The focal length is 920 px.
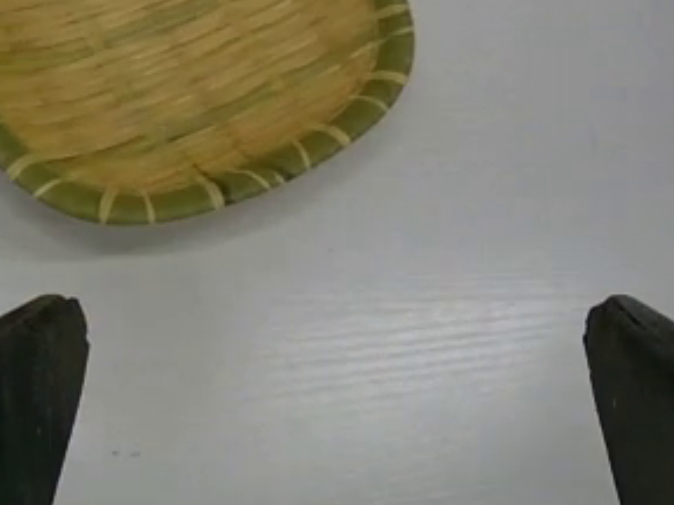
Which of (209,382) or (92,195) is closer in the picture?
(92,195)

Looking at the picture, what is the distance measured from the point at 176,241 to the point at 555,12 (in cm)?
20.4

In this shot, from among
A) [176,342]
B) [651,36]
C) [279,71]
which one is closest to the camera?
[176,342]

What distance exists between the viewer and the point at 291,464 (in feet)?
1.07

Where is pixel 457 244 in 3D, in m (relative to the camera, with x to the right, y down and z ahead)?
(0.048, -0.004, 0.367)

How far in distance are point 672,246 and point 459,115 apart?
112mm

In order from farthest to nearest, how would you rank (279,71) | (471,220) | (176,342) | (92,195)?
(471,220) > (279,71) > (176,342) > (92,195)

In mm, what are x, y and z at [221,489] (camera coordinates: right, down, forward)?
(-39, 81, 318)

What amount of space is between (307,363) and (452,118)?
0.12 metres

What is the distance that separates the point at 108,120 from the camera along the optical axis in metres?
0.33

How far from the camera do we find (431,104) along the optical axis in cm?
37.9

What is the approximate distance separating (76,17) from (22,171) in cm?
7.6

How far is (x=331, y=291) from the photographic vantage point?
0.35m

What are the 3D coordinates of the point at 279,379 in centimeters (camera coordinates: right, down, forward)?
(-2.0, 4.6, 33.3)

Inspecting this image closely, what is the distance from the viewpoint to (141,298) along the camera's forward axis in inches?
12.82

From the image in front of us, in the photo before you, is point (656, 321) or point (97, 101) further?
point (97, 101)

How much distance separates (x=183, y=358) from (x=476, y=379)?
112 millimetres

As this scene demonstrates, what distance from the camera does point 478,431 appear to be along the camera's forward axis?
0.35 meters

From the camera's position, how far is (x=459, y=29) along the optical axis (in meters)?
0.39

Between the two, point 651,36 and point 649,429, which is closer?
point 649,429

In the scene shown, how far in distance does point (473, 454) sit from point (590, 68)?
0.596ft

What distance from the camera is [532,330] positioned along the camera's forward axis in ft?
1.21

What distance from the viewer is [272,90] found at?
0.34 meters
